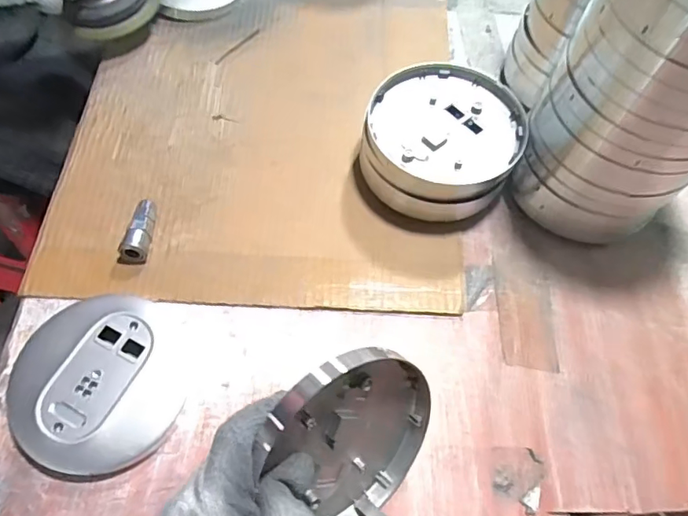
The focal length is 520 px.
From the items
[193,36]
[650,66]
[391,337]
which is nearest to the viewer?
[650,66]

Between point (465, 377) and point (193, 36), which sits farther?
point (193, 36)

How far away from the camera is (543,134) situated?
442 mm

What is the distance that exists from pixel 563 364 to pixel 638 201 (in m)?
0.14

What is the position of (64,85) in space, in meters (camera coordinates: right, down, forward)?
(-0.352, -0.218, 0.643)

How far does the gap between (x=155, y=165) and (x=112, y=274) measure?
116 mm

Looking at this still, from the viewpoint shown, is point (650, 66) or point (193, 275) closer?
point (650, 66)

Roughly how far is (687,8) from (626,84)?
62mm

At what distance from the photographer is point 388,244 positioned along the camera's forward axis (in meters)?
0.47

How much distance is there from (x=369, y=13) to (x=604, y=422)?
49.1 cm

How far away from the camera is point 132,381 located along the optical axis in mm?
386

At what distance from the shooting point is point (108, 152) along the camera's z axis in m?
0.49

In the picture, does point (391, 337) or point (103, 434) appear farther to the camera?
point (391, 337)

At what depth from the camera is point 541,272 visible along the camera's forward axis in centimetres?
47.2

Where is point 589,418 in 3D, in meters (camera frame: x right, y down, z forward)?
(0.189, 0.124, 0.415)

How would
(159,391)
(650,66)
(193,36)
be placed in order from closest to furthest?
(650,66)
(159,391)
(193,36)

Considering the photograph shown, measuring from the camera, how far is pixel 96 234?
458 mm

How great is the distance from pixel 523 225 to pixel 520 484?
8.89 inches

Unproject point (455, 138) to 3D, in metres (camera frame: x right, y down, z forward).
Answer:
(0.098, -0.106, 0.469)

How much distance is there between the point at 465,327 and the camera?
0.44 m

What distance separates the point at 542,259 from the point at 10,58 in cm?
64.8

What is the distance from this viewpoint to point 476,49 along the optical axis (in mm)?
595

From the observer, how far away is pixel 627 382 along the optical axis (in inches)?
16.88
